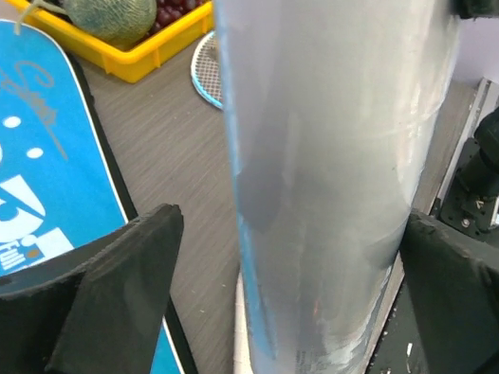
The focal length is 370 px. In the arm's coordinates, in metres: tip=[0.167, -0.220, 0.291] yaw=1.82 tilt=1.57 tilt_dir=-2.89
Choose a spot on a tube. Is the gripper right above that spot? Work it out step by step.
Tube: at (338, 29)
Spot straight below the gripper: (242, 361)
Offset right in the picture: about -0.007 m (measured parallel to the ground, though from here the point appears right of the landing spot)
Offset up in the picture: about -0.021 m (measured parallel to the ground, though from here the point appears above the landing spot)
Picture right, in the arm's axes = (cos(yaw), sin(yaw)) = (cos(1.82), sin(1.82)) = (-0.247, 0.969)
Picture up, in the arm's axes = (-sin(yaw), cos(yaw)) = (-0.969, -0.247)
Move = offset right * picture right + offset up * picture up = -0.007 * (-0.247, 0.969) + (-0.021) * (-0.969, -0.247) = (0.022, -0.002) m
New position = tip + move = (0.167, -0.220) + (0.022, -0.002) = (0.189, -0.222) m
Distance to move = sqrt(0.022^2 + (-0.002)^2) = 0.022 m
Lined up (within 0.02 m)? 0.022 >= 0.02, so no
